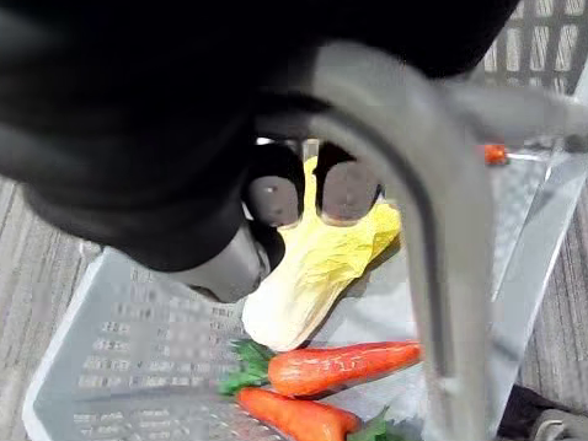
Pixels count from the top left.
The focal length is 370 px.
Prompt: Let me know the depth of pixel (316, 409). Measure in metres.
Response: 0.313 m

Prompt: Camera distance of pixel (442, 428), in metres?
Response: 0.104 m

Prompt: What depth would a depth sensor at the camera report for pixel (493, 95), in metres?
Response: 0.066 m

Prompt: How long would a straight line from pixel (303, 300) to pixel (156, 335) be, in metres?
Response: 0.137 m

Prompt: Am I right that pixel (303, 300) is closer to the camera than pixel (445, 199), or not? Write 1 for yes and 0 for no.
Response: 0

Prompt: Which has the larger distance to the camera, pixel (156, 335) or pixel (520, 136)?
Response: pixel (156, 335)

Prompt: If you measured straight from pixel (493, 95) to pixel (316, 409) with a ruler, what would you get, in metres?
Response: 0.309 m

